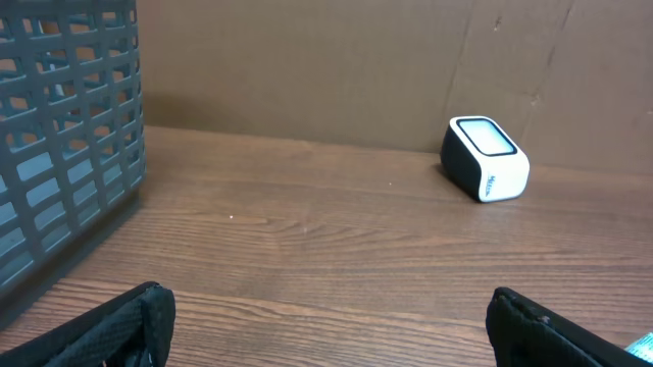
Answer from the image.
Q: How far forward until the jaws are level with the basket at <71, 110> in centimeters? Digits only.
A: 20
Q: What horizontal-and-vertical displacement aligns the gripper with the basket at <71, 110> in centimeters? Digits only. Positive means left and up.
A: 21, 1
